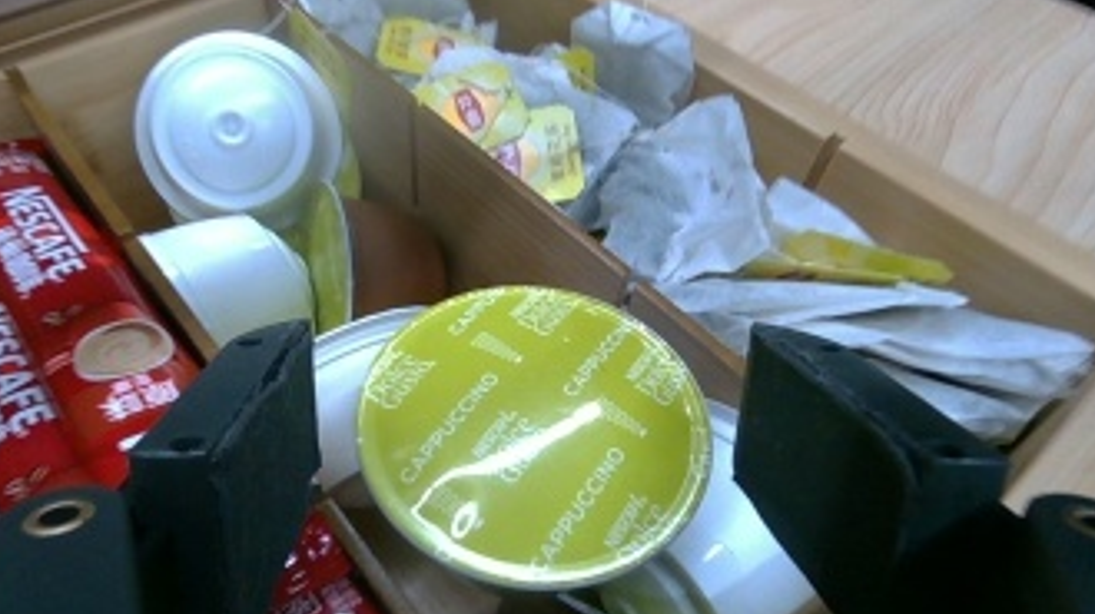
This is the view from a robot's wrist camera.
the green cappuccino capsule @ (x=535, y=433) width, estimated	0.051 m
